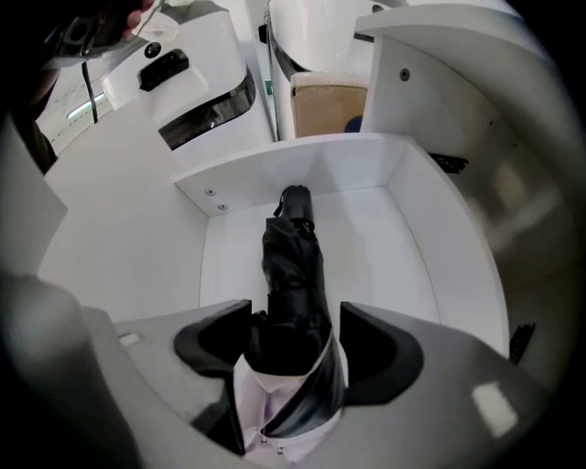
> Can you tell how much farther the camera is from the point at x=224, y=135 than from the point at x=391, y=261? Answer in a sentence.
Relative to the camera, the point at x=224, y=135 is deeper than the point at x=391, y=261 by 243 mm.
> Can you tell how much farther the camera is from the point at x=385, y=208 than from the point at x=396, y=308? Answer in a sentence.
Relative to the camera, the point at x=385, y=208 is deeper than the point at x=396, y=308 by 48 mm.
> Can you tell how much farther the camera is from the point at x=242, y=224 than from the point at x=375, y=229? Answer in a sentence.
Relative to the camera, the point at x=242, y=224 is deeper than the point at x=375, y=229 by 27 mm.
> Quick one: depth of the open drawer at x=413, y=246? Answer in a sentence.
The range from the camera to the open drawer at x=413, y=246 is 143 mm.
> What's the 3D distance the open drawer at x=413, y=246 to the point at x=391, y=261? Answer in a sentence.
From the open drawer at x=413, y=246 to the point at x=391, y=261 it is 40 mm.
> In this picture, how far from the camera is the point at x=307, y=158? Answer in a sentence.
The camera sees the point at x=307, y=158 at a depth of 141 mm.
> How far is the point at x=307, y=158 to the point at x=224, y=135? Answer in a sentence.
A string stretched from the point at x=307, y=158 to the point at x=224, y=135 would measure 432 mm.
